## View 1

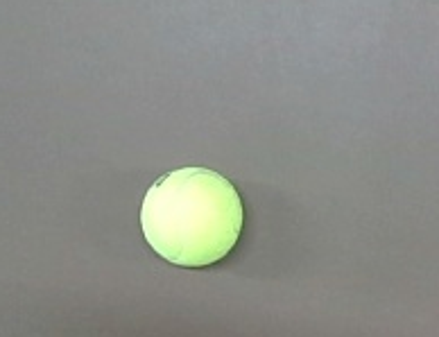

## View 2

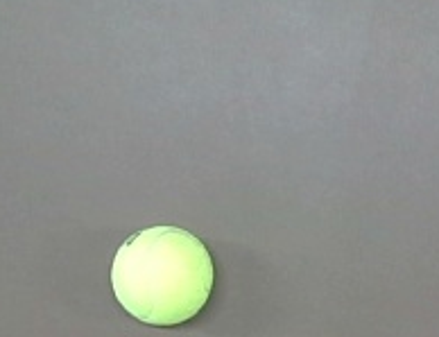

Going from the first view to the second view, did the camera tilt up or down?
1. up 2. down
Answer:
1
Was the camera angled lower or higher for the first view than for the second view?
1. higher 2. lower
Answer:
2
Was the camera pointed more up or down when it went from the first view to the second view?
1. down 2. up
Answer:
2
